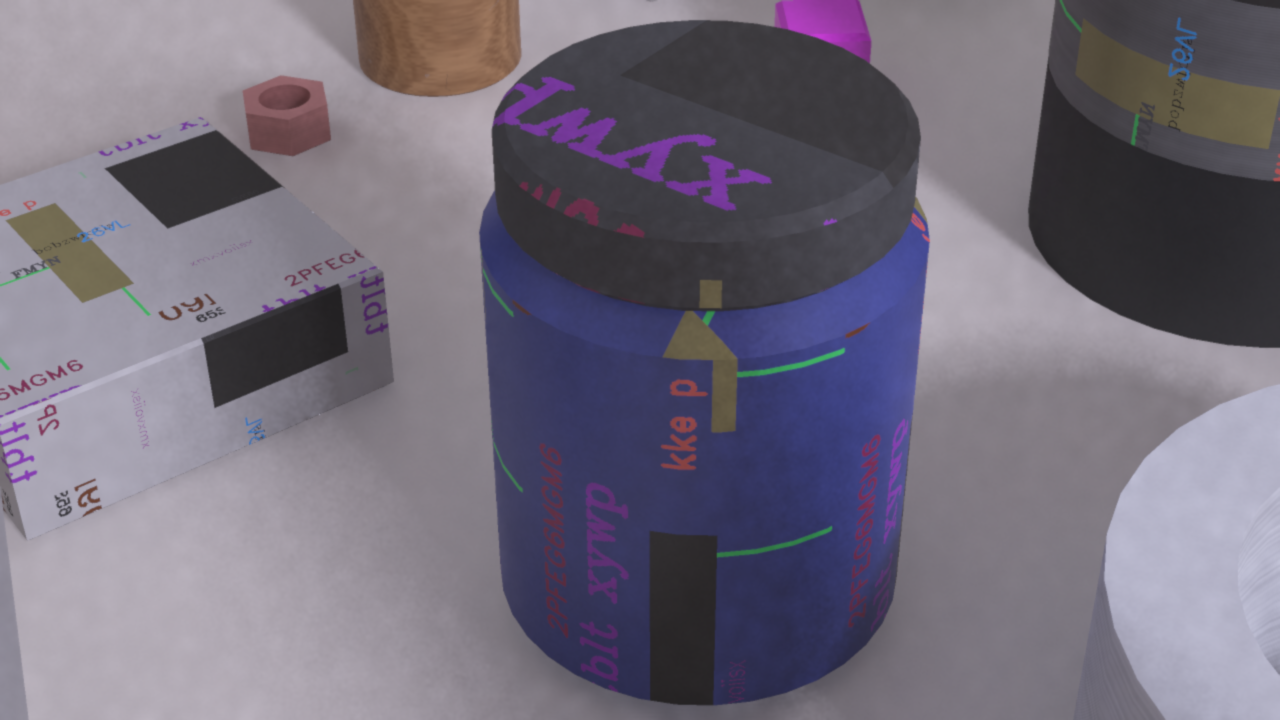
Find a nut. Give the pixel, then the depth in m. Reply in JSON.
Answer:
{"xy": [287, 115], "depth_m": 0.468}

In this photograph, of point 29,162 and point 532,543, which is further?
point 29,162

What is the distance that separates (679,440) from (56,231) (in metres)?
0.165

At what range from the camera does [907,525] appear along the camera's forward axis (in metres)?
0.366

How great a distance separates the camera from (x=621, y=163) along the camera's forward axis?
284mm

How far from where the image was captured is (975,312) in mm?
420

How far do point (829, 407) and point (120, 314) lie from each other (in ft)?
0.490

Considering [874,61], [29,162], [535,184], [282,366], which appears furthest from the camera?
[874,61]

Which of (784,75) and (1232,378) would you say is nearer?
(784,75)

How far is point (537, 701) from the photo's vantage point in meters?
0.331

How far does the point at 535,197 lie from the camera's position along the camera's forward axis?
281 millimetres

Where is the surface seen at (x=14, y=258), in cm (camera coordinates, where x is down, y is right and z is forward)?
(-2.0, -12.2, 38.7)

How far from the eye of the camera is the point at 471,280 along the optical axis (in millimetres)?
430

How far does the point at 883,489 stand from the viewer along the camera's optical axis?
1.030 feet

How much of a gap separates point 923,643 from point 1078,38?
135 mm

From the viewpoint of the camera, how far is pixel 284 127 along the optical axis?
0.468 meters

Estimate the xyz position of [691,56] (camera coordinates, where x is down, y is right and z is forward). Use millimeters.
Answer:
(-47, 8, 310)

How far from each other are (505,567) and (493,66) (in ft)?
0.634
